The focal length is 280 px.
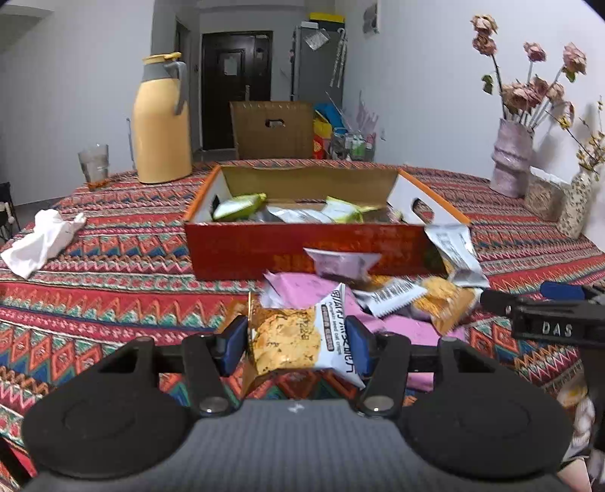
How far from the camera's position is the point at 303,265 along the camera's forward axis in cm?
29.0

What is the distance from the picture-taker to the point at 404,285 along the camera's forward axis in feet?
0.80

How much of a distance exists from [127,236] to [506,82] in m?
1.25

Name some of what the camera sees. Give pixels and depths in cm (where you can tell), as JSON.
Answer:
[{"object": "red cardboard box", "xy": [246, 250], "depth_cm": 27.3}, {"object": "crumpled white tissue", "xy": [42, 238]}, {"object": "yellow thermos", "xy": [161, 121], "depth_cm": 52.0}, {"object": "woven container", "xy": [545, 197]}, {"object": "orange-and-white oat crisp packet", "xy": [291, 337], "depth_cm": 13.0}, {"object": "glass", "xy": [93, 163]}]

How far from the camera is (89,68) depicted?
1.76m

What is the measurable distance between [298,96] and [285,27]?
216.5cm

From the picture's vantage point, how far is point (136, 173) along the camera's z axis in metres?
0.67

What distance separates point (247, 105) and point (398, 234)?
1.10 m

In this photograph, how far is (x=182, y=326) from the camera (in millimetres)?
234

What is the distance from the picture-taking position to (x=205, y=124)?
426.7cm

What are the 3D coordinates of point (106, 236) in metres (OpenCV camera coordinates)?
(-0.295, -0.025, 0.365)

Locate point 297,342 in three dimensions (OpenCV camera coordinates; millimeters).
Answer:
(0, 42, 129)

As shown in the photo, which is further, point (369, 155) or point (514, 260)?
point (369, 155)

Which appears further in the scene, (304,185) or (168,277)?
(304,185)

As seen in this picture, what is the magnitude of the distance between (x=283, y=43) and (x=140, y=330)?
4.93 meters

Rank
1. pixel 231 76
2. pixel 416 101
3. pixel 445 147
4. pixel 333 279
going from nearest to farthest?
pixel 333 279
pixel 445 147
pixel 416 101
pixel 231 76

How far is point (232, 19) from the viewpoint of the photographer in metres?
3.31

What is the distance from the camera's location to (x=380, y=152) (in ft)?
6.44
